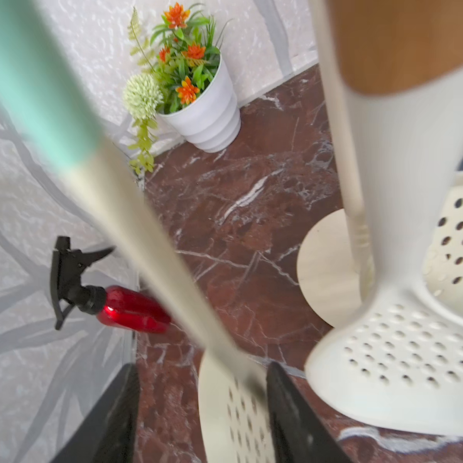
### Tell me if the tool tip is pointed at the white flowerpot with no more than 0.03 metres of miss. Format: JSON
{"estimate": false}

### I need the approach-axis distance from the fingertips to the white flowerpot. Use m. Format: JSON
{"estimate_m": 0.370}

